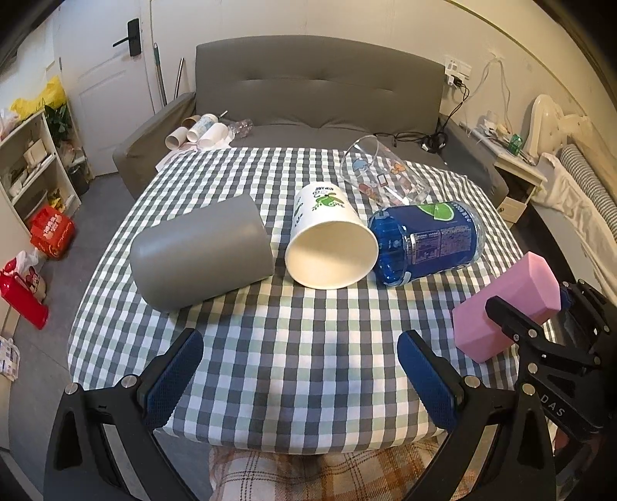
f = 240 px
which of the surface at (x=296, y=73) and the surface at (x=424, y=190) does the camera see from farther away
Measured from the camera, the farther of the surface at (x=296, y=73) and the surface at (x=424, y=190) is the surface at (x=296, y=73).
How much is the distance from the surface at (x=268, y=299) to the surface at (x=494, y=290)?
A string stretched from the surface at (x=268, y=299) to the surface at (x=494, y=290) would measure 19cm.
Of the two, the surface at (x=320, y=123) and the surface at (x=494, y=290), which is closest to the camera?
Out of the surface at (x=320, y=123) and the surface at (x=494, y=290), closest to the camera is the surface at (x=494, y=290).
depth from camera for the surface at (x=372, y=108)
In camera coordinates, the surface at (x=372, y=108) has a depth of 86cm.
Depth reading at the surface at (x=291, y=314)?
The scene depth at the surface at (x=291, y=314) is 19cm.
